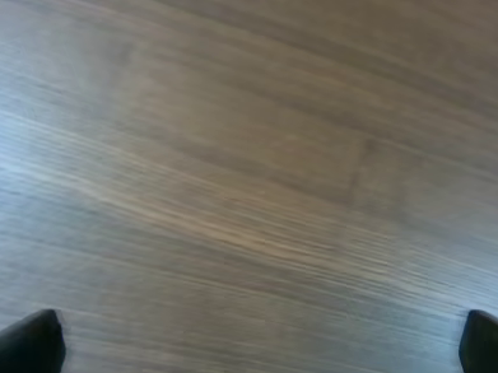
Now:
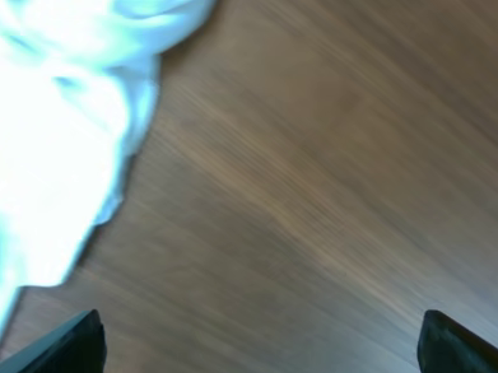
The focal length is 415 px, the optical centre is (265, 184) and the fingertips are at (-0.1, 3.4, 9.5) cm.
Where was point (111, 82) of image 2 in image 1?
out of view
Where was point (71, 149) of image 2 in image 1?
out of view
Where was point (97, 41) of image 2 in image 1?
out of view
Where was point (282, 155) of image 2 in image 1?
[65, 125]
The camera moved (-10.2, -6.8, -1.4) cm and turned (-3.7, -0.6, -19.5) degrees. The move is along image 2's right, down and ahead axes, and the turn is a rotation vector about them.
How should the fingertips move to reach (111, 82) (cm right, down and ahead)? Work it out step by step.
Same point in image 1: out of view, so can't triangulate
Depth by eye ≈ 19.3 cm
Right of the camera = (x - centre x) × depth / focal length = (111 - 265) × 19.3 / 415 = -7.2 cm
Down from the camera = (y - centre y) × depth / focal length = (82 - 184) × 19.3 / 415 = -4.7 cm
From the fingertips = (right, down, depth) - fingertips = (-7.2, -4.7, 19.3) - (-0.1, 3.4, 9.5) = (-7.1, -8.1, 9.8) cm
Between the fingers? no
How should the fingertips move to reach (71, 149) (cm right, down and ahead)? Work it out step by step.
Same point in image 1: out of view, so can't triangulate
Depth by eye ≈ 19.0 cm
Right of the camera = (x - centre x) × depth / focal length = (71 - 265) × 19.0 / 415 = -8.9 cm
Down from the camera = (y - centre y) × depth / focal length = (149 - 184) × 19.0 / 415 = -1.6 cm
From the fingertips = (right, down, depth) - fingertips = (-8.9, -1.6, 19.0) - (-0.1, 3.4, 9.5) = (-8.8, -5.0, 9.5) cm
Between the fingers? no
